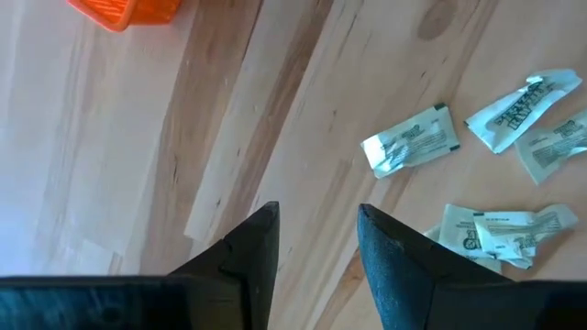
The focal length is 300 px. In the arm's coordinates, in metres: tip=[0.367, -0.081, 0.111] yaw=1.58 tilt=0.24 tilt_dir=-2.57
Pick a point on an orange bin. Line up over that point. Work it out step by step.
Orange bin: pixel (116, 14)
Spot straight below the gripper: (330, 173)
Offset right in the image ≈ -0.119 m
Offset up in the image ≈ 0.097 m
Image right, in the arm's axes = (cos(yaw), sin(yaw)) = (cos(1.58), sin(1.58)) = (-0.009, 1.000)
Image up, in the arm's axes = (-sin(yaw), cos(yaw)) = (-1.000, -0.009)
Move = offset right * image right + offset up * image up = -0.119 * (-0.009, 1.000) + 0.097 * (-1.000, -0.009) = (-0.096, -0.120) m
New position = tip + move = (0.367, -0.081) + (-0.096, -0.120) = (0.271, -0.201) m
Length of the move = sqrt((-0.096)^2 + (-0.120)^2) = 0.154 m
Lined up before moving (within 0.02 m)? 0.154 >= 0.02, so no
